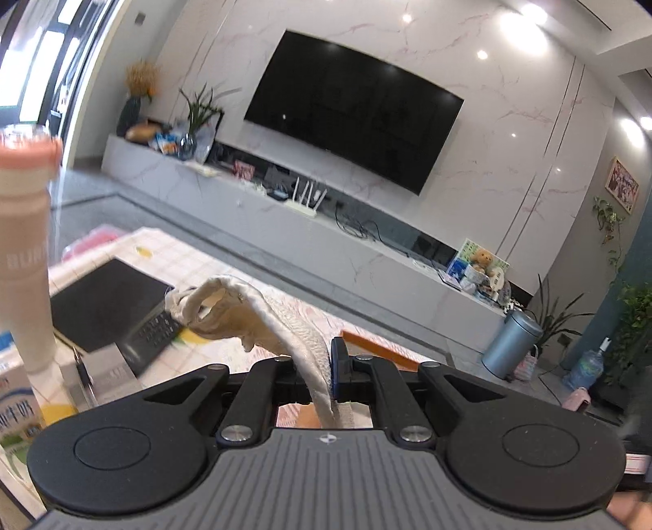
farther from camera: the surface at column 152, row 84 or the surface at column 552, row 122?
The surface at column 152, row 84
Camera-to-surface at column 560, row 301 range?
1.79 metres
The surface at column 393, row 309 vs the surface at column 84, row 257: is the first one farther from the camera?
Yep
At what distance from the camera does the surface at column 512, row 73 appear?
1.36 metres
Compute the norm of the vector from the surface at column 552, row 122 to the surface at column 84, row 257.
2.36 metres
How far away from the viewer does the surface at column 462, row 299 sit?
1.65 metres
